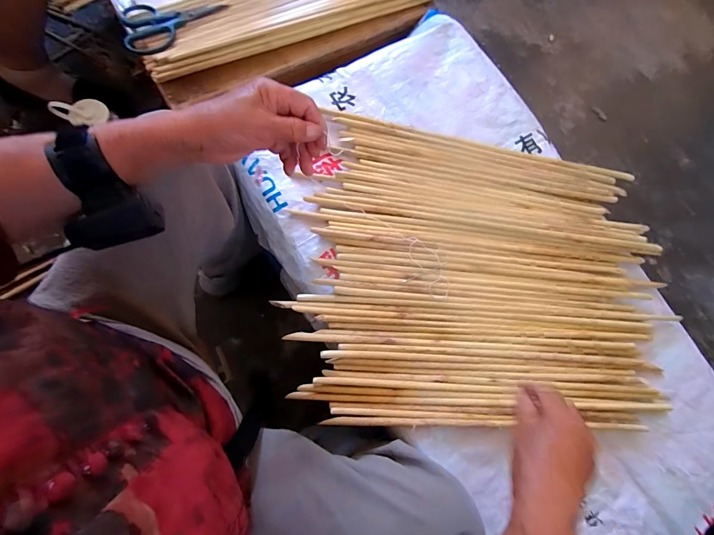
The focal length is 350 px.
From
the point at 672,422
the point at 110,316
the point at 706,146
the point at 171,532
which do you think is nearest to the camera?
the point at 171,532

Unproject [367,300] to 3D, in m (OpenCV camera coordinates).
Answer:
(0.014, 0.045, 0.482)

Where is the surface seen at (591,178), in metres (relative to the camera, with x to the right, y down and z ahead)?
(0.369, -0.141, 0.552)

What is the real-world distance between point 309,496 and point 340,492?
3.3 cm

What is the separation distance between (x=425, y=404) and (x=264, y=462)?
0.21 meters

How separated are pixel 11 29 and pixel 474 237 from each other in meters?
0.83

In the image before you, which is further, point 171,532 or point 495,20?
point 495,20

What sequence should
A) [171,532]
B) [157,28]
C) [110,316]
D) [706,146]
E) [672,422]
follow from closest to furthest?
[171,532]
[110,316]
[672,422]
[157,28]
[706,146]

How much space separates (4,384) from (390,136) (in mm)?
500

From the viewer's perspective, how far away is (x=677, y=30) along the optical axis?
3.230 feet

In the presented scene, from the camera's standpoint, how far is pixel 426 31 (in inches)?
23.76

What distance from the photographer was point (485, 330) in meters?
0.49

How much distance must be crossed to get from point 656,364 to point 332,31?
2.467ft

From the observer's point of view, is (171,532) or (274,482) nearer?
(171,532)

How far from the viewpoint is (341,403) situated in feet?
1.48

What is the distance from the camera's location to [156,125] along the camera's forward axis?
0.29 m

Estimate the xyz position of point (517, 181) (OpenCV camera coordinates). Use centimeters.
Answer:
(24.8, -13.4, 54.4)

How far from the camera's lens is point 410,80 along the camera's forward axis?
574 millimetres

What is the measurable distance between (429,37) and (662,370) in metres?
0.63

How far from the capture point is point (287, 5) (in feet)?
2.05

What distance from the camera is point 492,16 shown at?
96.9 cm

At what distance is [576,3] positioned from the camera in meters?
1.00

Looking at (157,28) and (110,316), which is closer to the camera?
(110,316)
